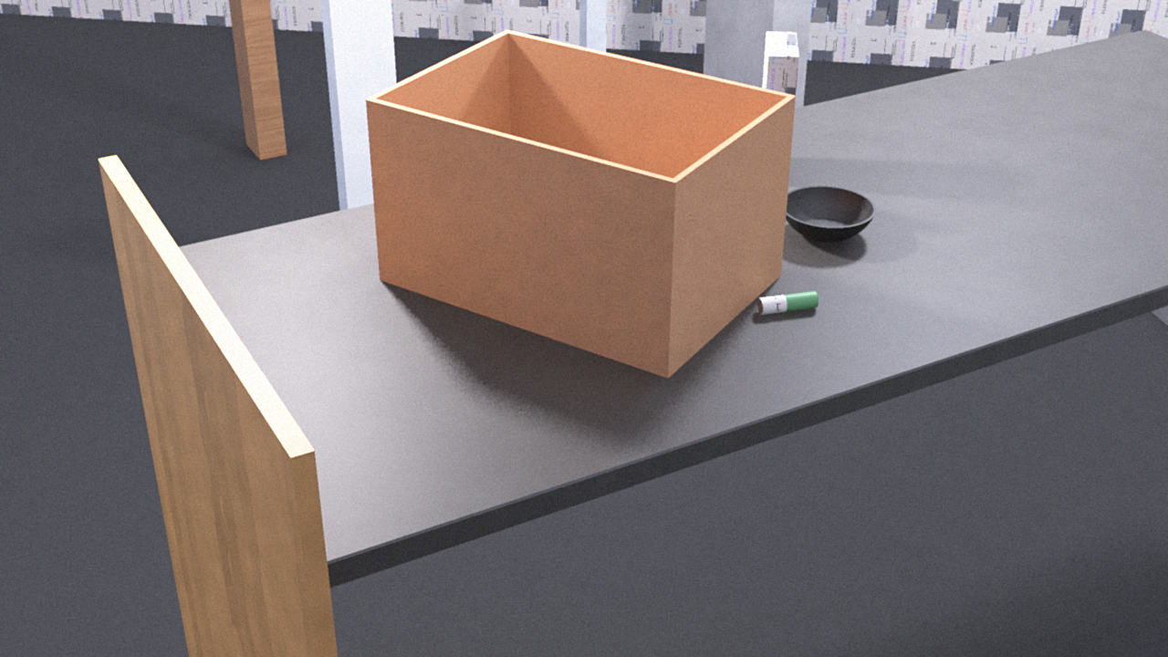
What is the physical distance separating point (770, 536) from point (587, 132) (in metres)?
1.169

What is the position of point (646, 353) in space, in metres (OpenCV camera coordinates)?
(0.064, 0.026, 1.503)

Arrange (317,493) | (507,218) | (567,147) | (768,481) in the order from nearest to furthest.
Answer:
(317,493), (507,218), (567,147), (768,481)

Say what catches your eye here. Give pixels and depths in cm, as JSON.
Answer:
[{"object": "bowl", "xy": [829, 213], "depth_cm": 180.9}]

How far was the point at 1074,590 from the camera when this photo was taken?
255.5 cm

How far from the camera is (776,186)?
1.603 m

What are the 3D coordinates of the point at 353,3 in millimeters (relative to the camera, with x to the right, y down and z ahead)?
(-482, -680, 3067)

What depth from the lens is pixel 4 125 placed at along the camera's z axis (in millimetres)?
4298

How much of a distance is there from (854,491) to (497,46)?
138.9 cm

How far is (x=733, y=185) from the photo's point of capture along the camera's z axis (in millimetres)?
1503

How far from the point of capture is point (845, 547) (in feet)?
8.713

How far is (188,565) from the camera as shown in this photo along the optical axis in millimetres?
1831

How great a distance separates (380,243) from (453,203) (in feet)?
0.428

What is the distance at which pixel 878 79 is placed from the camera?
4.630 meters

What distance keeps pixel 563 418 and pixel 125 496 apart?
5.253 feet

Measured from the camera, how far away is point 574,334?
154.6cm

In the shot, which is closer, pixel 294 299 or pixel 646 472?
pixel 646 472

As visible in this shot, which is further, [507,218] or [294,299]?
[294,299]
